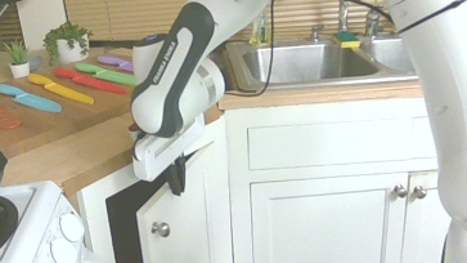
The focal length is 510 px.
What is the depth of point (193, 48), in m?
0.73
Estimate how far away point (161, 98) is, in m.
0.80
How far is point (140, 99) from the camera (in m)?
0.82
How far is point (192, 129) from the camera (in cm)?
106.3
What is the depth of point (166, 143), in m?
1.00
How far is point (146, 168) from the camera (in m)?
0.96
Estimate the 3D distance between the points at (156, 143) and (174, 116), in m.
0.17
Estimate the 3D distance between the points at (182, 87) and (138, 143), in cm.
21.8
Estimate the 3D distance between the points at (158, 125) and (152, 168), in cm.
17.6
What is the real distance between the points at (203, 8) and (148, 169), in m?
0.37
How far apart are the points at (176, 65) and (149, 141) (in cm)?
24.2
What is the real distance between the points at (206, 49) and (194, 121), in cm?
35.0
